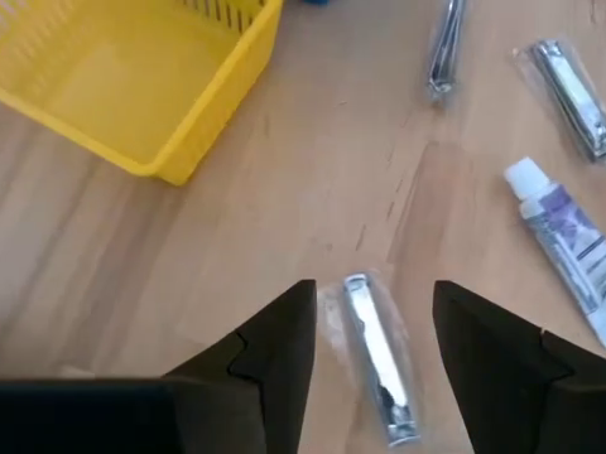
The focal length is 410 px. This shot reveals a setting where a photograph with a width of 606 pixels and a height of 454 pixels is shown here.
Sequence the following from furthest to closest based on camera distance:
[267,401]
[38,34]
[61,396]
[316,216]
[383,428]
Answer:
1. [38,34]
2. [316,216]
3. [383,428]
4. [267,401]
5. [61,396]

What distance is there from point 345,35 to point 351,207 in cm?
10.5

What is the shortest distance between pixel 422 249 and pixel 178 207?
0.415 ft

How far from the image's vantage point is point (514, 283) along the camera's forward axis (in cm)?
20.2

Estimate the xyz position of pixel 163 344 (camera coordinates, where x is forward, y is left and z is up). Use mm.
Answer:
(198, 65, -56)

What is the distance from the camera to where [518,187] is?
0.20 meters

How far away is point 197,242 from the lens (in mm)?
210

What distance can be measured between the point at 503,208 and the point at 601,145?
0.07 metres

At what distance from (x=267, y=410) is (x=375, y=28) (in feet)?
0.77

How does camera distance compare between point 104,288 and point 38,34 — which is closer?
point 104,288

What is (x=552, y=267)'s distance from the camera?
0.20 metres

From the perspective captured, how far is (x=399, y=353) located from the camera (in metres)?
0.20

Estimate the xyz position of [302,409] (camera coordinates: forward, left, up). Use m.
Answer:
(0.089, 0.000, -0.040)

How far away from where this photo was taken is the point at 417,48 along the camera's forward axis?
23.5 centimetres

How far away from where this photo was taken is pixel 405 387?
19.0 cm

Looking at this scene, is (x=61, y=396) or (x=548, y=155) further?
(x=548, y=155)

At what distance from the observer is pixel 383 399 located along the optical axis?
0.18 meters
